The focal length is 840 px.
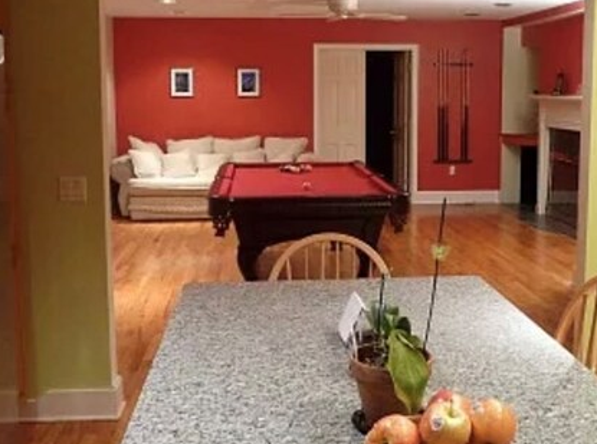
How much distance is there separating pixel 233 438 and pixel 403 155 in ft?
32.3

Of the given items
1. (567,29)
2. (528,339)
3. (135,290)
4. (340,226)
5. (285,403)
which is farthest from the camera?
(567,29)

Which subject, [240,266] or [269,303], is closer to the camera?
[269,303]

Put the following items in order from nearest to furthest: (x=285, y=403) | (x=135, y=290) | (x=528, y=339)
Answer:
(x=285, y=403), (x=528, y=339), (x=135, y=290)

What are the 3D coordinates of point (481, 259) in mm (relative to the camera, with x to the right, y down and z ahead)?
(1628, 335, 7423)

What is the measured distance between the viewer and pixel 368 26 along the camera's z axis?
34.6 feet

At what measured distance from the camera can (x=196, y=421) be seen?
160 centimetres

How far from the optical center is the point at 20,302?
3.86m

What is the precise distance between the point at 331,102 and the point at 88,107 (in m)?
7.23

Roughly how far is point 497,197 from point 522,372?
31.0ft

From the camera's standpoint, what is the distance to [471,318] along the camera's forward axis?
7.43 ft

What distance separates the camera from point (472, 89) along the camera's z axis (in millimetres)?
10800

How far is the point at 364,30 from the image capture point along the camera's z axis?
10.6 meters

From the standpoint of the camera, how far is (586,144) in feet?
12.8

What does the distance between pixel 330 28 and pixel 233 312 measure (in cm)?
863

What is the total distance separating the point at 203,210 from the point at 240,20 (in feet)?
8.23

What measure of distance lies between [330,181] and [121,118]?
15.8 ft

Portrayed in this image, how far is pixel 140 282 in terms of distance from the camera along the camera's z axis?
667cm

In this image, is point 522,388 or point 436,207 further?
point 436,207

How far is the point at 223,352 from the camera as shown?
1998 mm

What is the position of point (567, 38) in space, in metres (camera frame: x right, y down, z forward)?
(3.19, -2.18, 9.69)

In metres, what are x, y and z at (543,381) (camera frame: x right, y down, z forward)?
(0.52, 0.34, 1.79)

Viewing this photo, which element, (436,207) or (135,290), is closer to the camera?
(135,290)
